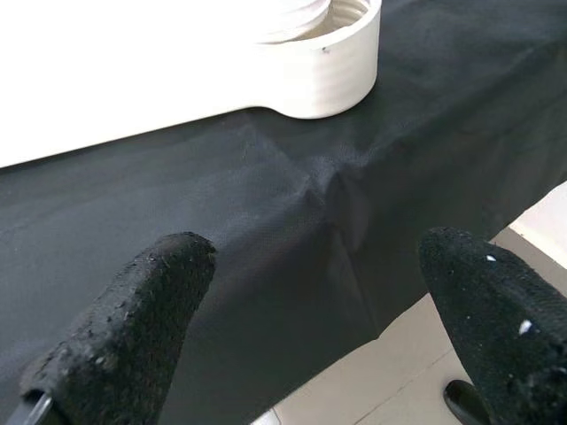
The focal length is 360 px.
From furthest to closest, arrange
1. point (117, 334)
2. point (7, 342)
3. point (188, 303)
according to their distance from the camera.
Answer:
point (7, 342) > point (188, 303) > point (117, 334)

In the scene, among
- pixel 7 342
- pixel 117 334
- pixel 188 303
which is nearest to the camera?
pixel 117 334

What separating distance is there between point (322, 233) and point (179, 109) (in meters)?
0.120

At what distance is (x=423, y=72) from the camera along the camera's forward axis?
21.6 centimetres

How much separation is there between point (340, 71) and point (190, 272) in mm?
141

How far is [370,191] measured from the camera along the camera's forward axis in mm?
191

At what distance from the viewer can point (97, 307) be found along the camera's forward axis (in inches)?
2.55

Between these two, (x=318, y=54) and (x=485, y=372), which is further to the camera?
(x=318, y=54)

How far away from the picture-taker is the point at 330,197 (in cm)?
18.4

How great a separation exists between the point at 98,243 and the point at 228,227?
7.5cm

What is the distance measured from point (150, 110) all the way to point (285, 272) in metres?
0.133

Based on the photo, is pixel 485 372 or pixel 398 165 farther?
pixel 398 165

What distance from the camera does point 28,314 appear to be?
17.8 cm

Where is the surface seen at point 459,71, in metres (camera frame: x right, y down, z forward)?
(0.102, -0.084, 0.211)

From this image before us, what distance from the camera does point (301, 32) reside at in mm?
163

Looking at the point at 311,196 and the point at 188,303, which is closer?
the point at 188,303

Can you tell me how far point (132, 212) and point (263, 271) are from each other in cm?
8.5

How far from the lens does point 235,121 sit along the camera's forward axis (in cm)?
22.4

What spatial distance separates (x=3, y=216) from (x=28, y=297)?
7.1 cm

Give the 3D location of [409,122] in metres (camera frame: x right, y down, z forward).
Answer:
(0.068, -0.050, 0.198)

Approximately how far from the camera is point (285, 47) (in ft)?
0.552

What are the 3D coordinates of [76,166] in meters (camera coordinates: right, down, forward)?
(-0.138, -0.030, 0.233)

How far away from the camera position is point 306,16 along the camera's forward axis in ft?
0.510
